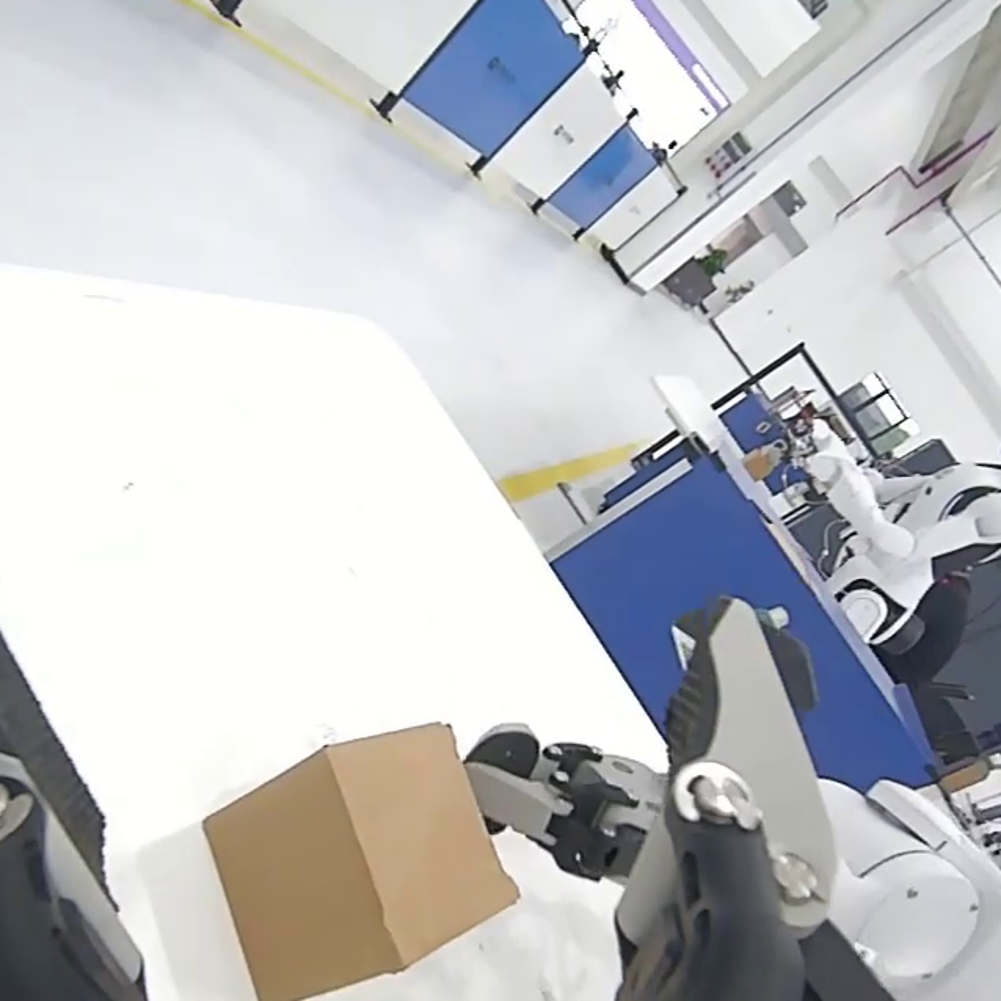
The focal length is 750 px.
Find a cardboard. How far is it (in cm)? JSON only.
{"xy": [361, 857], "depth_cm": 26.8}
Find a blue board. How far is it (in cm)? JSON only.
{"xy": [509, 57], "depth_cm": 440.0}
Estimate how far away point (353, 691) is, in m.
0.437
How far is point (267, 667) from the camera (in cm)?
39.5
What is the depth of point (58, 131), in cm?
179.0
